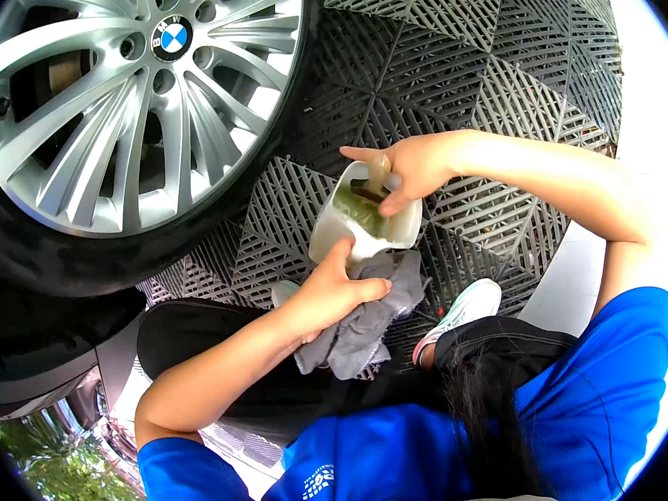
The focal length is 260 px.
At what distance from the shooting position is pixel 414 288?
288 mm

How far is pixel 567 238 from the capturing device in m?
0.380

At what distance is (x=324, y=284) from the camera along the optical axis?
9.44 inches

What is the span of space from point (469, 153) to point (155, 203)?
38.2 centimetres

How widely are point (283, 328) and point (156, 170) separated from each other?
1.156ft

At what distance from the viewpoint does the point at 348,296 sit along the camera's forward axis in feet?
0.771

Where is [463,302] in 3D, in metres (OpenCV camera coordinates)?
(0.265, 0.111, 0.474)

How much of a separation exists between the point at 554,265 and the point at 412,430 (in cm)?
47.4

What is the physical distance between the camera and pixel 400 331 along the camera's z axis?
0.557 m

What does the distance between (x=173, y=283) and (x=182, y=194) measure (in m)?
0.607

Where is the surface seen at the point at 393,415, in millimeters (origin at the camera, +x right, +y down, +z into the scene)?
(62, 174, 224)

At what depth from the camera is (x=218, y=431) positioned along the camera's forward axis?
1.068 metres

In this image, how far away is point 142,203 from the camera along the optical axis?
0.270 metres

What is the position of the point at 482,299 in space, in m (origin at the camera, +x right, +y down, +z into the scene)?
(0.302, 0.103, 0.457)

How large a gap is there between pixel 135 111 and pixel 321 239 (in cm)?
30.7

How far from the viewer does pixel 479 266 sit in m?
0.483

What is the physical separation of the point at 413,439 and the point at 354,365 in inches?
4.39

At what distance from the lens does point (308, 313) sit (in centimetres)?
22.5
